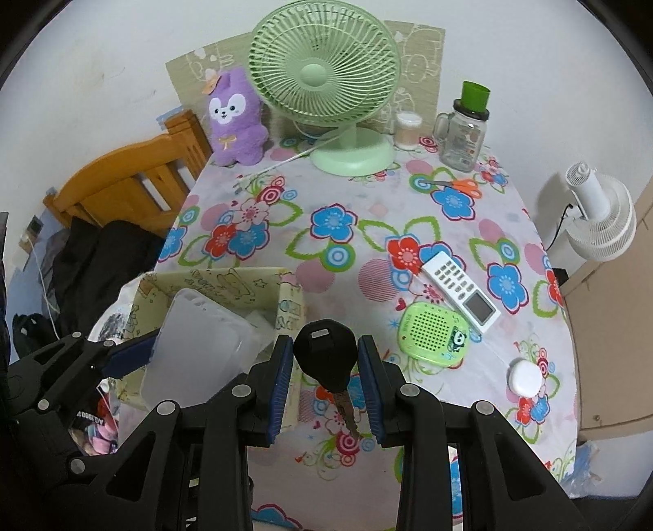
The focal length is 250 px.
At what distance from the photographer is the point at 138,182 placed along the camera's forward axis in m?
0.605

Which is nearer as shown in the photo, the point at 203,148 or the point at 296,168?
the point at 296,168

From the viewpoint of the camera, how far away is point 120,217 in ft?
2.338

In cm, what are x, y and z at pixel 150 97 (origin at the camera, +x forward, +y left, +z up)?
(38.7, 43.5, 45.4)

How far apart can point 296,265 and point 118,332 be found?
0.492 m

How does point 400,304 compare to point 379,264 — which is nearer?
point 400,304

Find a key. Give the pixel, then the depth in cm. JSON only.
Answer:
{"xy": [327, 360], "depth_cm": 11.8}

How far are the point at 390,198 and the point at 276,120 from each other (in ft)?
1.121

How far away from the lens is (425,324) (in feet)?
0.946

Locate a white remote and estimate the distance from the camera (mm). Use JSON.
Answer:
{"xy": [459, 290], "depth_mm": 289}

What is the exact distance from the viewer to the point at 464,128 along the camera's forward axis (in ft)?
1.131

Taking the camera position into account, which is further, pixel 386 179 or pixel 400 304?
pixel 386 179

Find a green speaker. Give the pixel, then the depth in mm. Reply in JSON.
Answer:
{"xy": [435, 335], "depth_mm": 277}

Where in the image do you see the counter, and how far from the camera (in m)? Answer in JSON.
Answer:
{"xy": [359, 229], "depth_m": 0.372}

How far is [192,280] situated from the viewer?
25.6 cm

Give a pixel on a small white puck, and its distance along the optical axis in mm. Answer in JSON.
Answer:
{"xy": [525, 376], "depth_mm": 223}

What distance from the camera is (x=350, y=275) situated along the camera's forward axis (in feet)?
1.106

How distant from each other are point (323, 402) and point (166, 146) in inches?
26.16

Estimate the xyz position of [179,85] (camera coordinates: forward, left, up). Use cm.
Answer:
(38.0, 33.8, 45.1)

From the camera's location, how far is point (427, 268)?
1.018 feet

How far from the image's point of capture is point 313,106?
0.962ft

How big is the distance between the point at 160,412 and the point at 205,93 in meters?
0.582
